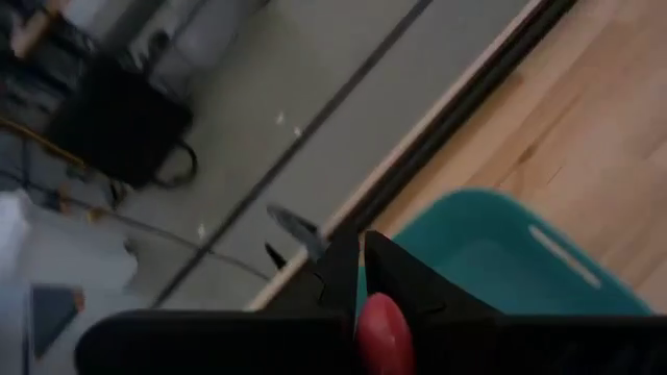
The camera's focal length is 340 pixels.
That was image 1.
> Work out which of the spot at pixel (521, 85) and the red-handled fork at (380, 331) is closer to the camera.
The nearer one is the red-handled fork at (380, 331).
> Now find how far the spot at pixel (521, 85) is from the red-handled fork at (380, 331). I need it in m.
approx 0.33 meters
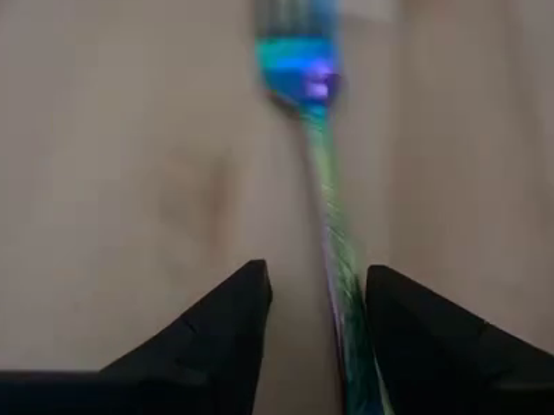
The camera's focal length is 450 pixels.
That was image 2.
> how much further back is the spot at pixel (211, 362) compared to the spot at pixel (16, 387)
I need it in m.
The spot at pixel (211, 362) is farther by 0.03 meters.
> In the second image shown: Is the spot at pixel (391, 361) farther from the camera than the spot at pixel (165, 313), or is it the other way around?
The spot at pixel (165, 313) is the more distant one.
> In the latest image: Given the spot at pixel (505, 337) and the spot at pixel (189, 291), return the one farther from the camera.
Probably the spot at pixel (189, 291).
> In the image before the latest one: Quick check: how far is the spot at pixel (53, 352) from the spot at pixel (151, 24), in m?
Close to 2.24 meters.
